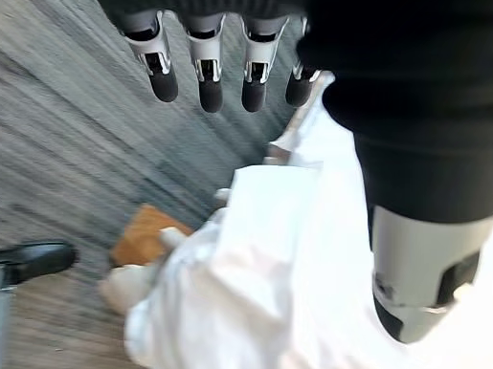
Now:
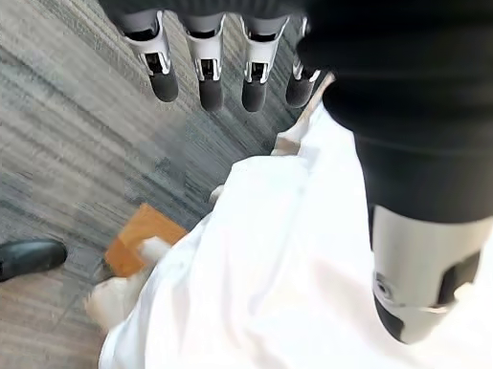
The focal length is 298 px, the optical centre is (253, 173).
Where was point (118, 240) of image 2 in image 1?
[123, 238]
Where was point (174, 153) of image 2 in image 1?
[173, 156]
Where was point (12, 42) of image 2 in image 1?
[19, 54]
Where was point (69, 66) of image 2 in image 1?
[73, 75]
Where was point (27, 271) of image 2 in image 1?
[42, 269]
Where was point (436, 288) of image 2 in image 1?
on the gripper
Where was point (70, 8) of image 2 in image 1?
[72, 19]
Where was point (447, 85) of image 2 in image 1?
on the gripper
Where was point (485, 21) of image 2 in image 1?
on the gripper
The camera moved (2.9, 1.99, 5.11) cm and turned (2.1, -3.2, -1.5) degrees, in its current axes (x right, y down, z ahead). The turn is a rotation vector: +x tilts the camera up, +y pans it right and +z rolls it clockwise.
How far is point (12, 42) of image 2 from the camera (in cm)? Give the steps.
In image 1: (19, 54)
Lens distortion: small
With the camera's turn undone = (19, 54) rotated by (-2.1, 3.2, 1.5) degrees = (51, 65)
Shift in x = 51 - 12 = 39 px
Pixels from centre = 51 - 253 = -202 px
Depth = (focal length * move right - pixels from centre * move ahead) / shift = (298 * 2.9 - (-202) * 5.11) / 39 = (864.2 - (-1032.22)) / 39 = 1896.42 / 39 = 48.6 cm
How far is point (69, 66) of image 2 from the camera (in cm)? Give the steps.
In image 1: (73, 75)
Lens distortion: small
With the camera's turn undone = (73, 75) rotated by (-2.1, 3.2, 1.5) degrees = (99, 86)
Shift in x = 99 - 69 = 30 px
Pixels from centre = 99 - 253 = -154 px
Depth = (focal length * move right - pixels from centre * move ahead) / shift = (298 * 2.9 - (-154) * 5.11) / 30 = (864.2 - (-786.94)) / 30 = 1651.14 / 30 = 55.0 cm
